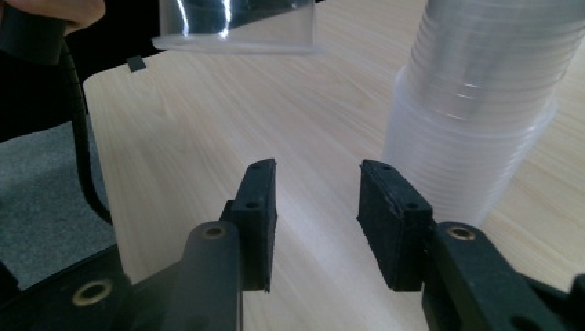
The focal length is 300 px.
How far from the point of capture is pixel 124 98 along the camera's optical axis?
0.36 meters

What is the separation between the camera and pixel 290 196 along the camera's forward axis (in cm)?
23.0

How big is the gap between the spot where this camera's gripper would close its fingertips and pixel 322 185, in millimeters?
123

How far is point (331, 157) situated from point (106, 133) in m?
0.24

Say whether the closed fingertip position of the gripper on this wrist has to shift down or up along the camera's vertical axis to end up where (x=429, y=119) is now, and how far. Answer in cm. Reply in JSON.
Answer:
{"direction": "up", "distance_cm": 2.8}

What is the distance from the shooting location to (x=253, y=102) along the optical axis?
32.6 centimetres

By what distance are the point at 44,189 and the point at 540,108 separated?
161.8cm

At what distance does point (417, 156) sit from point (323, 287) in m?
0.09

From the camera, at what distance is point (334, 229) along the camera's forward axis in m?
0.21

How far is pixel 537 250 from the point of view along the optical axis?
0.598 ft

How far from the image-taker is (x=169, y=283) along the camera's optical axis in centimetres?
6.5

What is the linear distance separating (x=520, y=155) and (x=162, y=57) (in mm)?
445

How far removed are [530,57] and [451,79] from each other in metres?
0.03

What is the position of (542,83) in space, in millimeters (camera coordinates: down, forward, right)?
(-31, 114, 96)

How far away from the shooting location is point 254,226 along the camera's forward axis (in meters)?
0.08

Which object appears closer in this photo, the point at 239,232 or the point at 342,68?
the point at 239,232

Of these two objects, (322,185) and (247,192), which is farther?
(322,185)

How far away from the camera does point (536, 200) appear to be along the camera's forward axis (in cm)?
20.7

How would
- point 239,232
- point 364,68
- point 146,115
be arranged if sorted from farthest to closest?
point 364,68 → point 146,115 → point 239,232

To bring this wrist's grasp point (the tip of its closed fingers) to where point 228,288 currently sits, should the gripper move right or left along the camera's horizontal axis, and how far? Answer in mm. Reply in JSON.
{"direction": "left", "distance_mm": 20}

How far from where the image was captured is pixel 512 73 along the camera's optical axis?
111mm

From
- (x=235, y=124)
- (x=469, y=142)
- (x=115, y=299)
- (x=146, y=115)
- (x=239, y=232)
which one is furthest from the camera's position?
(x=146, y=115)

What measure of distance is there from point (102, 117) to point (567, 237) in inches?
16.73

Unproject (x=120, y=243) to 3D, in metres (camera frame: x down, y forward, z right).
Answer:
(0.056, 0.214, -0.123)

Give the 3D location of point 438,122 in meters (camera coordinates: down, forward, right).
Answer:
(-0.020, 0.135, 0.066)

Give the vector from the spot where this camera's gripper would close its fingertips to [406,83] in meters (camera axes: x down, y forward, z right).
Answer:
(-0.047, 0.035, 0.047)

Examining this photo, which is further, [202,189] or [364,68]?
[364,68]
